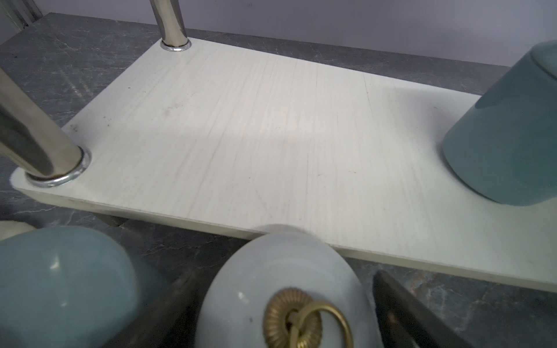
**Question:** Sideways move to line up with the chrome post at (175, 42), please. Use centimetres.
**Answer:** 11.1 cm to the left

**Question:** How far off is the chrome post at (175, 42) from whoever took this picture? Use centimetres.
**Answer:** 20.5 cm

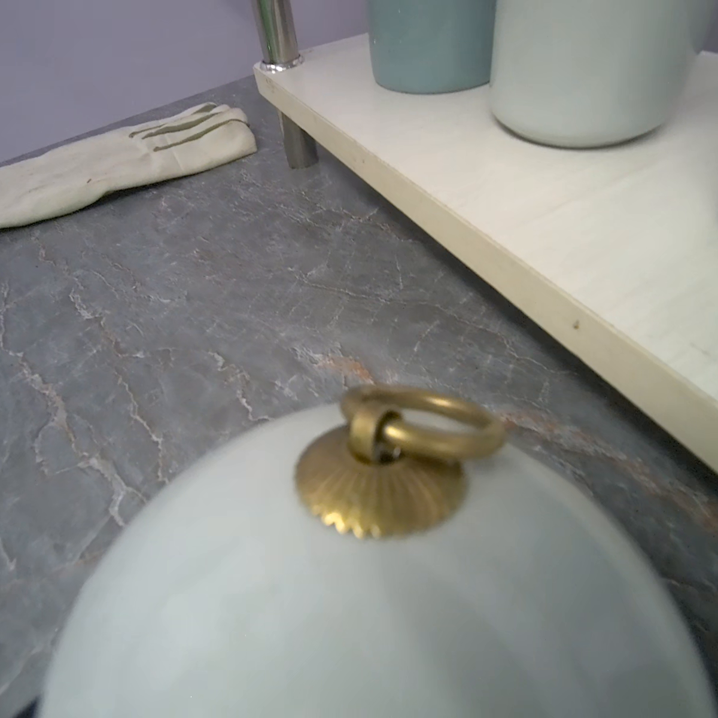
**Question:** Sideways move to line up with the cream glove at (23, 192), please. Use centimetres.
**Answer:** 26.7 cm to the left

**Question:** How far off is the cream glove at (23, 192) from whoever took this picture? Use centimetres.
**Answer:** 31.1 cm

